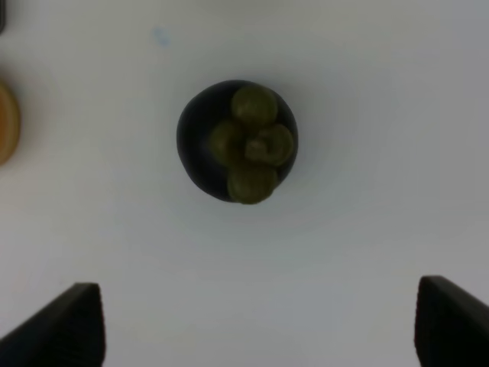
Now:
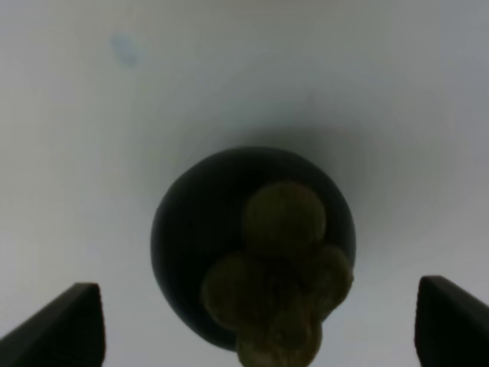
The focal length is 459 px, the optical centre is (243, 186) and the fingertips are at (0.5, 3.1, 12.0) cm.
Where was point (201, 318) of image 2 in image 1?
[202, 167]
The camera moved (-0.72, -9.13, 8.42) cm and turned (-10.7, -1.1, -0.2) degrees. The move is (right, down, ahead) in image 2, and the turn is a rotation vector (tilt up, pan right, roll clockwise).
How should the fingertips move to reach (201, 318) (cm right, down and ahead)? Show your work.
In image 1: (202, 167)
Lens distortion: small
Without the rotation = (202, 167) rotated by (10.7, 1.1, 0.2) degrees = (210, 79)
Shift in y = 79 - 318 = -239 px
Pixels from centre = 79 - 186 = -107 px
Depth = (focal length · move down - pixels from centre · move ahead) / shift = (459 · (-9.13) - (-107) · 8.42) / (-239) = (-4190.67 - (-900.94)) / (-239) = -3289.73 / (-239) = 13.8 cm
Right of the camera = (x - centre x) · depth / focal length = (201 - 243) · 13.8 / 459 = -1.3 cm
Down from the camera = (y - centre y) · depth / focal length = (318 - 186) · 13.8 / 459 = 4.0 cm
Offset = (right, down, depth) - fingertips = (-1.3, 4.0, 13.8) - (0.5, 3.1, 12.0) = (-1.8, 0.9, 1.8) cm
Between the fingers? maybe
